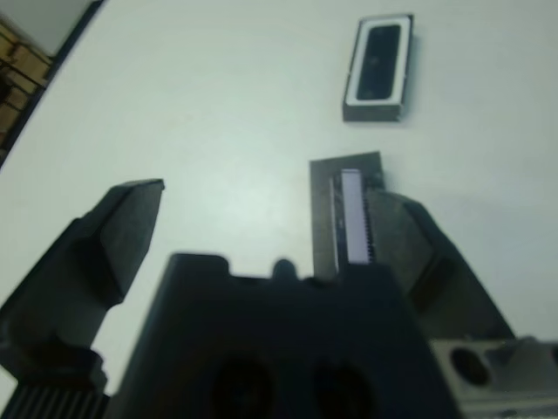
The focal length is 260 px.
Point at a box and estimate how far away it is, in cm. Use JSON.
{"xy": [353, 83], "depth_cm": 23.7}
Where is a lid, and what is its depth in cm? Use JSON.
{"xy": [345, 206], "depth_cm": 19.3}
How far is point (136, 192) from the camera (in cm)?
9.2
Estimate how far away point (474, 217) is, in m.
0.185
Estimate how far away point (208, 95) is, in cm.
32.6
